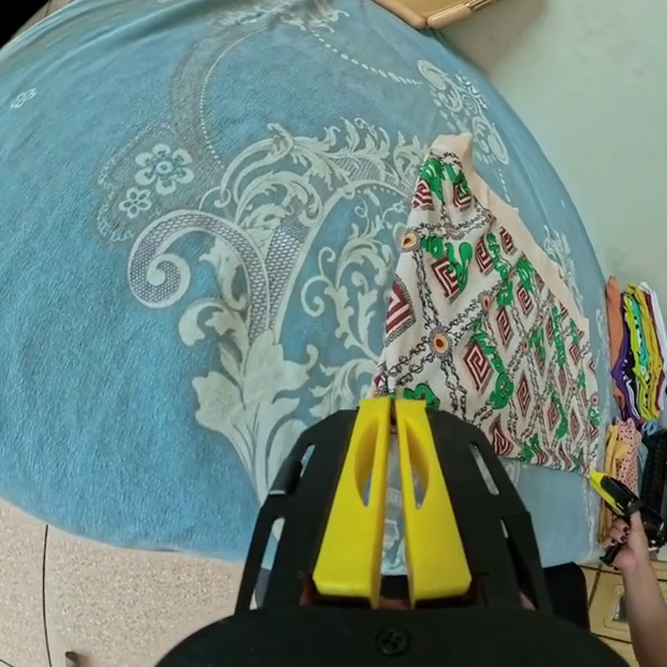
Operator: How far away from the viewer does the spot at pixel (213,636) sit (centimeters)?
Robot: From the lens, the spot at pixel (213,636) is about 3.7 centimeters away.
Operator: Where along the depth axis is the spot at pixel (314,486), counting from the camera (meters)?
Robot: The spot at pixel (314,486) has a depth from the camera of 0.078 meters.
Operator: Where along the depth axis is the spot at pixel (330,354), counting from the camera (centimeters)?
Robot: The camera is separated from the spot at pixel (330,354) by 21.7 centimeters.
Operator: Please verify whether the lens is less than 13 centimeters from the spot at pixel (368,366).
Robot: No
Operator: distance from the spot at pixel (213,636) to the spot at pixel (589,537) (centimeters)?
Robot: Measured in 3D, the distance from the spot at pixel (213,636) to the spot at pixel (589,537) is 88.6 centimeters.
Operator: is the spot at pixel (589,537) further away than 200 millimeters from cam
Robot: Yes
